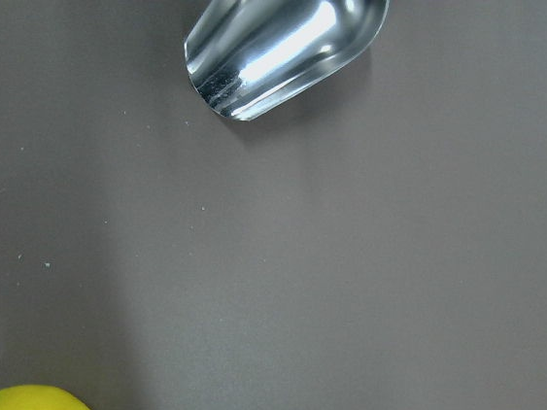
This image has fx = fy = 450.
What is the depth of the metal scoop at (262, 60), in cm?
30.6
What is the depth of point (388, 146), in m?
0.35
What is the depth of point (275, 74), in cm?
31.0
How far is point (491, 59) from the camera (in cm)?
34.9
